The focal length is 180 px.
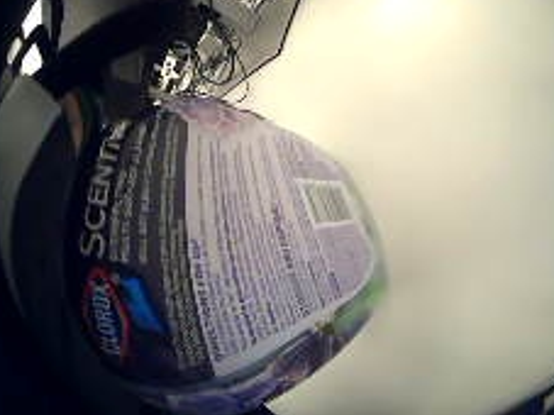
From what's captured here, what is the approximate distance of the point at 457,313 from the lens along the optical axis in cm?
6.5

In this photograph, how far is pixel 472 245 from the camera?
2.43 inches

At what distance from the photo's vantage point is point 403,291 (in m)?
0.094

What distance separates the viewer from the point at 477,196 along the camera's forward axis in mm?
59

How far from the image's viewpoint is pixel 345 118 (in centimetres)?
12.0

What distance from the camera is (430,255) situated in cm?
8.1

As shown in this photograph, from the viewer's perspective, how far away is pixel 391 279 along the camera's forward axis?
100 millimetres
